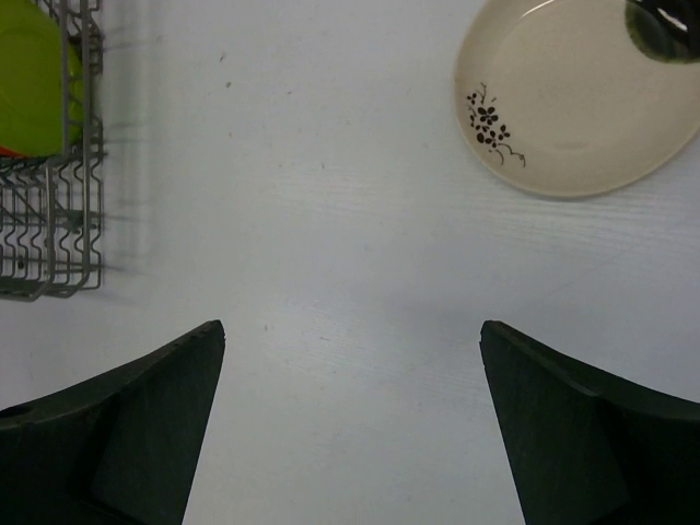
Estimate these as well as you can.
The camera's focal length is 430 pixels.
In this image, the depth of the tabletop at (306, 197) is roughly 372 mm.
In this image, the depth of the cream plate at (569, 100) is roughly 275 mm.
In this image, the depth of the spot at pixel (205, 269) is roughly 426 mm.
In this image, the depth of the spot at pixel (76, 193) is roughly 507 mm.
